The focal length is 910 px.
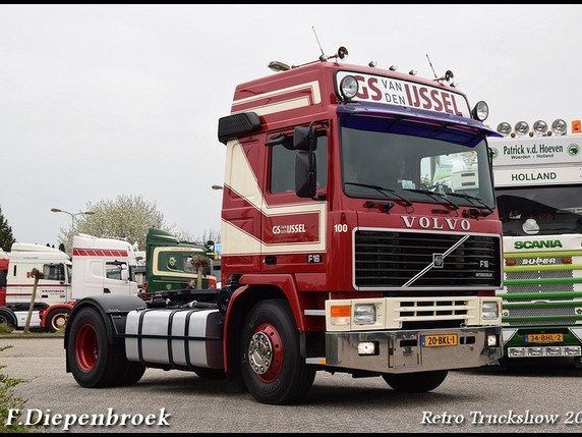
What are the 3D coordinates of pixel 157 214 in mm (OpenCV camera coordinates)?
(-11540, -351, 78164)

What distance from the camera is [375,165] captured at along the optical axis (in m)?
9.84

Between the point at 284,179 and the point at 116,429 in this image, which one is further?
the point at 284,179

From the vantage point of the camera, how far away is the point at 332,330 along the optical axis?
9296 mm

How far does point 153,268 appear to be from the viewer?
1139 inches

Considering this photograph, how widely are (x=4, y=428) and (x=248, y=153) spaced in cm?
466

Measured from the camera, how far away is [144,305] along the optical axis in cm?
1255

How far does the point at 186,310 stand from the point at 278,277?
194 centimetres

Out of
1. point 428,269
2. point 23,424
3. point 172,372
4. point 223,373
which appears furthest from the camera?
point 172,372

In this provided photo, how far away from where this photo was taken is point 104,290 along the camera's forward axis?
3259 centimetres

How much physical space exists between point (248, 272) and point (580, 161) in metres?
6.55

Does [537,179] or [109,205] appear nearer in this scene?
[537,179]

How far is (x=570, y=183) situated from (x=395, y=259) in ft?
18.8

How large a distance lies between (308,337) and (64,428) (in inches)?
105

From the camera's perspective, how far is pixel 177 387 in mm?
12537

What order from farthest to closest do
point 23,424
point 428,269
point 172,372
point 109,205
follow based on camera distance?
point 109,205 → point 172,372 → point 428,269 → point 23,424

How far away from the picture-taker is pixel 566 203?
46.4 ft

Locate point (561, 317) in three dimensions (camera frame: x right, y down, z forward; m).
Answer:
(4.06, 1.48, 13.60)

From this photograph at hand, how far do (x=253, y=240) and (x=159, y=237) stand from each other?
64.2ft

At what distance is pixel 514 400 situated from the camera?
10218mm

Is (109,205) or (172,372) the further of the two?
(109,205)

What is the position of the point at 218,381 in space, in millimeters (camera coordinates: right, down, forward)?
(-1084, 2425, 13496)

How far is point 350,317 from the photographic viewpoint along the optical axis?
30.5 ft
